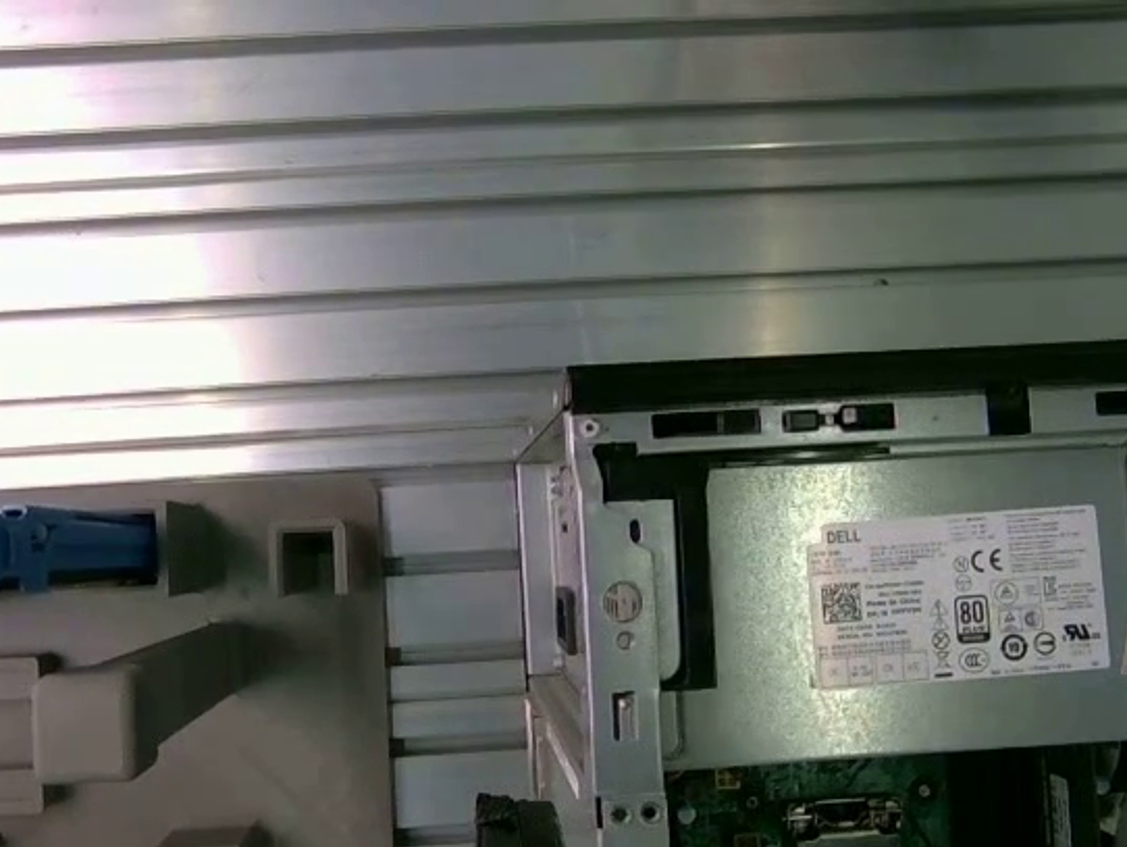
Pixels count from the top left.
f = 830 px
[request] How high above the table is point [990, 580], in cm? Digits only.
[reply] 15.5
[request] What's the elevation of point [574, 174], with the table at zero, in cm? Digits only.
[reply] 0.0
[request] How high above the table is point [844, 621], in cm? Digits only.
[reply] 15.5
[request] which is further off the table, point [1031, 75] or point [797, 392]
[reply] point [797, 392]
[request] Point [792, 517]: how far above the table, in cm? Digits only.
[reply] 15.6
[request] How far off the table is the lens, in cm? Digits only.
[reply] 36.3
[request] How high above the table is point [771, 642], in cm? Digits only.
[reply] 15.5
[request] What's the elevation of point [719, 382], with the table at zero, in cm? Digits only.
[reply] 16.6
